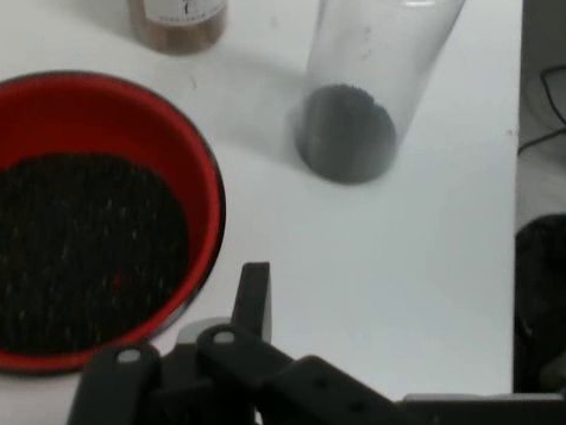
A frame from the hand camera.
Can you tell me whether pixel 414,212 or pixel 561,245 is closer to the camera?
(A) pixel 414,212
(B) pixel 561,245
A
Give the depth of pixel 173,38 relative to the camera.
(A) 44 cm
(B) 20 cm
A
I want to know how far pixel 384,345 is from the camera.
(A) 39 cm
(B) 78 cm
A
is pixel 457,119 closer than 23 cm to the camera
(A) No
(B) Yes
A
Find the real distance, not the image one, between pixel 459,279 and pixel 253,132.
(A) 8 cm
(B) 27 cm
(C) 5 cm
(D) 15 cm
D
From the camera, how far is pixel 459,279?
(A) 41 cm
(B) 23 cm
A
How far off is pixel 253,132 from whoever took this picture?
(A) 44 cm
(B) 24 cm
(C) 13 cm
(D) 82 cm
A
